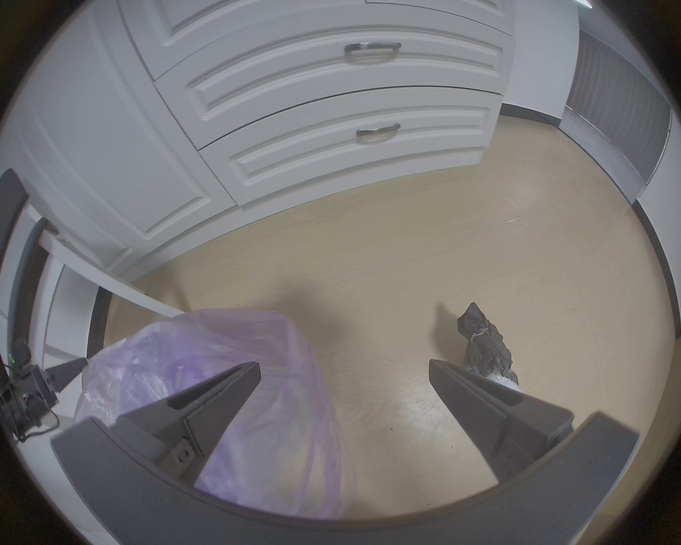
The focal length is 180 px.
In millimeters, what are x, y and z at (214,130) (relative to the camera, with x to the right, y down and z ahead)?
(-256, -289, 268)

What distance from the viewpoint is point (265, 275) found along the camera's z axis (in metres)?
0.43

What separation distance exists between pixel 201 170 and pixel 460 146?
0.70 metres

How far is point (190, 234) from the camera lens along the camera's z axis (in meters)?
0.48

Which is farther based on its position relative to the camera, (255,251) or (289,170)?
(255,251)

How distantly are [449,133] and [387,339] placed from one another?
1.820 ft

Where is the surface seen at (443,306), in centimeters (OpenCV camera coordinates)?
(20.3, 6.5, 33.1)

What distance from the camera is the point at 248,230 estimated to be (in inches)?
20.46

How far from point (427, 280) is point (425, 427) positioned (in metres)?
0.28

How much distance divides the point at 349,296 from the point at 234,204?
0.39 m

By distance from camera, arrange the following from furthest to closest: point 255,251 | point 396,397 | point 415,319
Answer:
point 255,251 > point 415,319 > point 396,397

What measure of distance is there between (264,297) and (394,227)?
0.35 m

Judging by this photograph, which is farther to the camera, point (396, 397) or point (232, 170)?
point (232, 170)

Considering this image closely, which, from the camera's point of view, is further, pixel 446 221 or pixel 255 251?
pixel 255 251

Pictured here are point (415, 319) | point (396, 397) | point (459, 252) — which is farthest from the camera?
point (459, 252)

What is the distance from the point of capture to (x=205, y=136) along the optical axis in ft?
0.89

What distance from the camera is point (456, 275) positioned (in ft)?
1.16

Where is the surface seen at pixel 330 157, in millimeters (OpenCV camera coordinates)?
(-24, -280, 402)

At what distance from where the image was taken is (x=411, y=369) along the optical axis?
0.29 metres

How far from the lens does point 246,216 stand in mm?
500

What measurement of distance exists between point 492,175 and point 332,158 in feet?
1.81

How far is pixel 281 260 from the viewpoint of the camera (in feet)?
1.46

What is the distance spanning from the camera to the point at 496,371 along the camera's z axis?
19.5 cm
